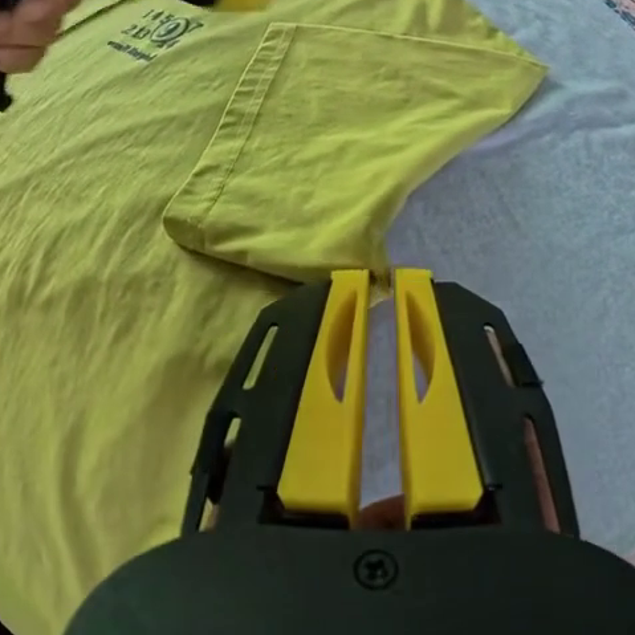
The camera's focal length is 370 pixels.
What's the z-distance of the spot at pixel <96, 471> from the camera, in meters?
Depth: 0.216 m.
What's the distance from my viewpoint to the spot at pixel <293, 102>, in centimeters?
That's 28.0 cm.
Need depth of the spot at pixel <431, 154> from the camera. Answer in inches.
That's 9.6 in.
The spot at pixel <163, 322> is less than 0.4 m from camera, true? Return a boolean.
True
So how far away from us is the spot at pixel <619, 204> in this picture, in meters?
Close to 0.239 m.
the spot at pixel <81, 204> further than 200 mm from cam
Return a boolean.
True
